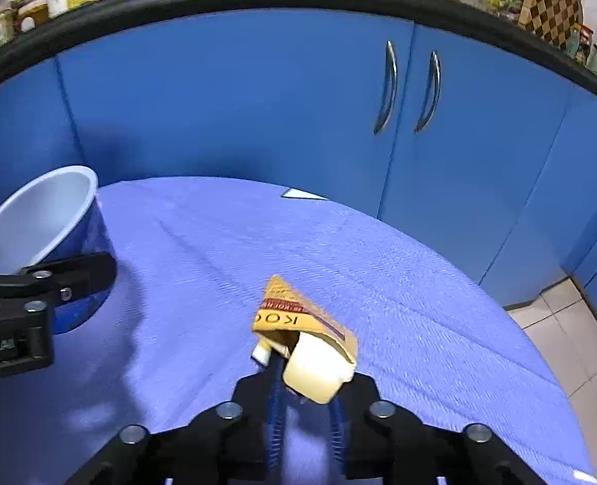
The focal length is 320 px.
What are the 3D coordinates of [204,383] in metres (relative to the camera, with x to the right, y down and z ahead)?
(-0.047, 0.069, 0.141)

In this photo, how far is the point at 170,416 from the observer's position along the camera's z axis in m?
0.13

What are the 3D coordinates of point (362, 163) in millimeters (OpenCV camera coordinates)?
(82, -102, 391)

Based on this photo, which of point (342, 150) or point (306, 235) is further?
point (342, 150)

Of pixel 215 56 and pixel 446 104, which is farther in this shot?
pixel 446 104

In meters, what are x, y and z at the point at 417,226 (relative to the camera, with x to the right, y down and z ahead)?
(0.200, -0.030, 0.504)

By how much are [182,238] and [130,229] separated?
0.05m

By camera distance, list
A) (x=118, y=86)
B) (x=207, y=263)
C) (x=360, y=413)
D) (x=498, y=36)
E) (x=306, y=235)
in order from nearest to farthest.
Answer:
1. (x=360, y=413)
2. (x=207, y=263)
3. (x=306, y=235)
4. (x=118, y=86)
5. (x=498, y=36)

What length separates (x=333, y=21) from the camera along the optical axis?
0.848ft

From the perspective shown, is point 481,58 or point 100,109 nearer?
point 100,109

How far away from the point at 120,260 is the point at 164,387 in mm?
103

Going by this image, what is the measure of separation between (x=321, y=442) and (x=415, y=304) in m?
0.10

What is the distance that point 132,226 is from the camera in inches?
8.80

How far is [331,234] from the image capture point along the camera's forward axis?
0.731 ft

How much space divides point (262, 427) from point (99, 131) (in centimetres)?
33.4

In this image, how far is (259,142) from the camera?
33.8cm

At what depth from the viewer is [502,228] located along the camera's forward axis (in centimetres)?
57.4

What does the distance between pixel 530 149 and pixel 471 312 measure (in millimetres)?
449

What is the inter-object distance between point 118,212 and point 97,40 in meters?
0.18

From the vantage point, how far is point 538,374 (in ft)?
0.46

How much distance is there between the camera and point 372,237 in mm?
222

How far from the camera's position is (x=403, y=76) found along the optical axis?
316 mm

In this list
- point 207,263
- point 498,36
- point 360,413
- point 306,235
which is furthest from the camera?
point 498,36
